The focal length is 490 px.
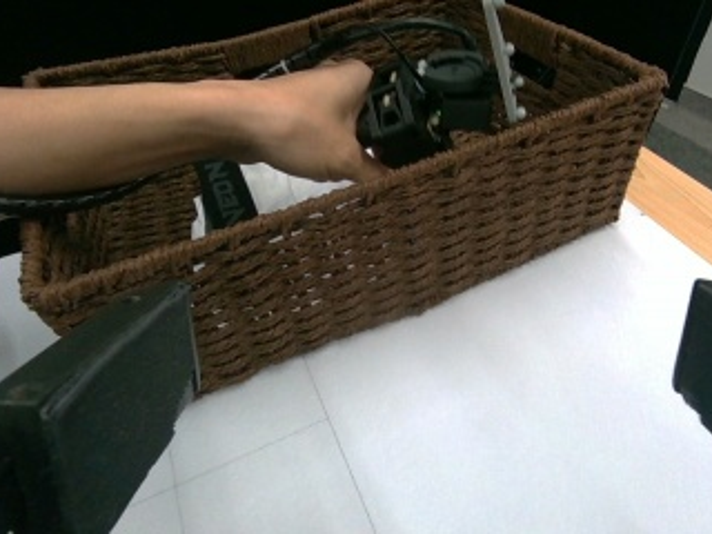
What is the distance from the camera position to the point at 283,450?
0.284 meters

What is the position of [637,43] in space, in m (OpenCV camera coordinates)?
(0.699, -0.556, 1.146)

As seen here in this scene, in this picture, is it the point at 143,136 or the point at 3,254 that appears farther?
the point at 3,254

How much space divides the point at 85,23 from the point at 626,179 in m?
0.884

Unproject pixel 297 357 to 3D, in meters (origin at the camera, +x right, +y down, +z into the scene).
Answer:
(-0.039, 0.060, 0.326)

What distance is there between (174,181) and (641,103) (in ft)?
1.278

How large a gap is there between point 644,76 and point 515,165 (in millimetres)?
108

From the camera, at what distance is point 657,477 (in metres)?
0.249

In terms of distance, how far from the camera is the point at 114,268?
0.739 feet

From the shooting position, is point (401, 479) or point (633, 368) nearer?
point (401, 479)

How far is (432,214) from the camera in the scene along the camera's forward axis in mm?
284

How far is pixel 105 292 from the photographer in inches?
9.03

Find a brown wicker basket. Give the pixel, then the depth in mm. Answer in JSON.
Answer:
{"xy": [419, 248], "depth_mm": 296}

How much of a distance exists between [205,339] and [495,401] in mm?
173

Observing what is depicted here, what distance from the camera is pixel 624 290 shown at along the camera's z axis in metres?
0.333

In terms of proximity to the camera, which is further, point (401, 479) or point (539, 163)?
point (539, 163)

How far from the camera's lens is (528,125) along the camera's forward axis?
271 millimetres

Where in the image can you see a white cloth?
(277,183)

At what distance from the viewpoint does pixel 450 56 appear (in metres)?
0.320
